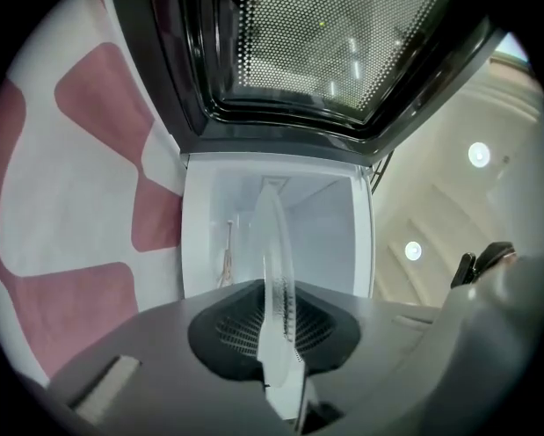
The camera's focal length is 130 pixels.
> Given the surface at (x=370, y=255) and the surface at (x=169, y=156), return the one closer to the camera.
The surface at (x=169, y=156)
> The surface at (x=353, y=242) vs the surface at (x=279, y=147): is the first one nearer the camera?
No
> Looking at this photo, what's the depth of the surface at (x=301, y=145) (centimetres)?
12.2 cm
